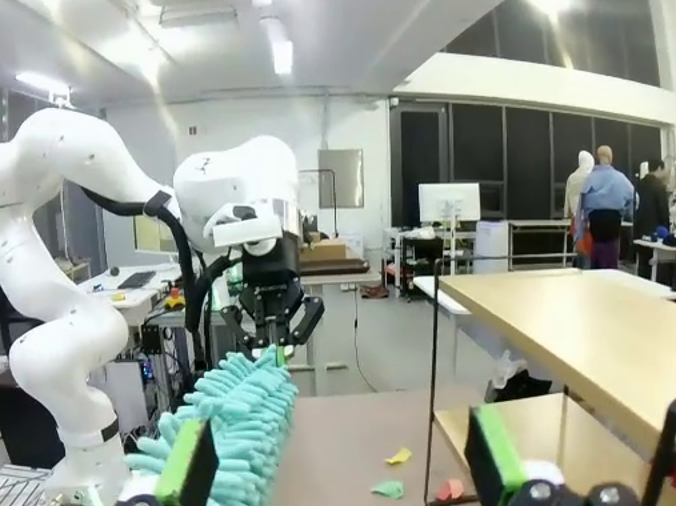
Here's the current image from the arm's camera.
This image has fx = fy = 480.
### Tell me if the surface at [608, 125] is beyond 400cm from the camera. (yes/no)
yes

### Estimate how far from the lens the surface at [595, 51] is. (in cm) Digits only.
554.5

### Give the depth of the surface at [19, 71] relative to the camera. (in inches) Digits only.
129.6

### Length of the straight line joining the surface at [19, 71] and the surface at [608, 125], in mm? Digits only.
7163

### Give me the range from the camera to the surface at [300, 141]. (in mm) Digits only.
5775

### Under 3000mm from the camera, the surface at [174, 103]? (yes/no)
no

